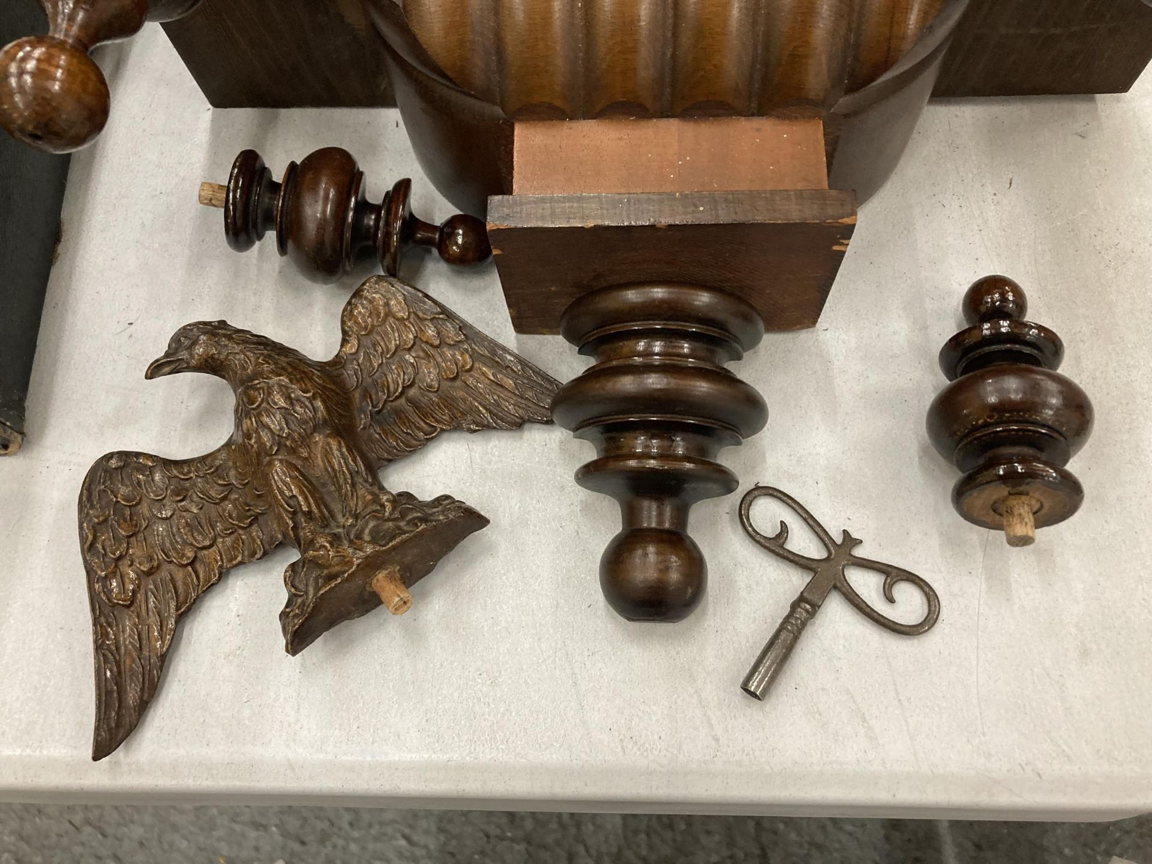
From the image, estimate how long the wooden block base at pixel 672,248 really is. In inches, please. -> 4 inches
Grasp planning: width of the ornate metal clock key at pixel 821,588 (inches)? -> 3 inches
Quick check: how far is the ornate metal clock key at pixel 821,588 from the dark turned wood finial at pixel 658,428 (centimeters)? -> 8 centimeters
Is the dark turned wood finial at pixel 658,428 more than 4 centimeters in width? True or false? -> True
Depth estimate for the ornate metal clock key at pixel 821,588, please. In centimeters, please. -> 41 centimeters
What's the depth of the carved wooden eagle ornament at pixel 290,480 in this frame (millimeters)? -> 409 millimeters
